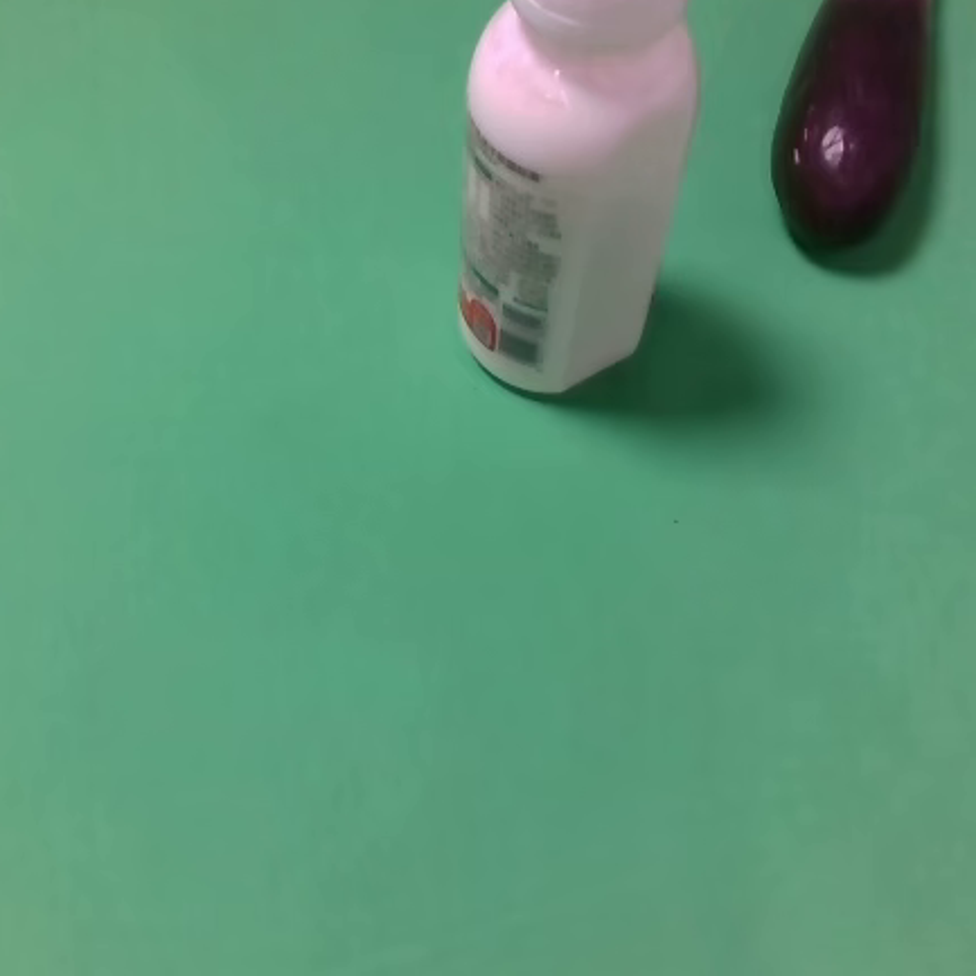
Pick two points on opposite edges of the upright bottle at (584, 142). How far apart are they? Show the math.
Physical size ≈ 5.3 cm
Endpoints: (469, 138), (685, 147)
Apparent size = √((685 − 469)² + (147 − 138)²) = 216 px
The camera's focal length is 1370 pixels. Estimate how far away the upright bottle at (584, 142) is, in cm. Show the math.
Distance = focal length × physical size / apparent size = 1370 × 5.3 / 216 = 33.6 cm
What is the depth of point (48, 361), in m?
0.422
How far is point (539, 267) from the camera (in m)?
0.360
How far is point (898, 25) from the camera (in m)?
0.442
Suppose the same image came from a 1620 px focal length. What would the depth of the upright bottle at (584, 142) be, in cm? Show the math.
Distance = focal length × physical size / apparent size = 1620 × 5.3 / 216 = 39.8 cm
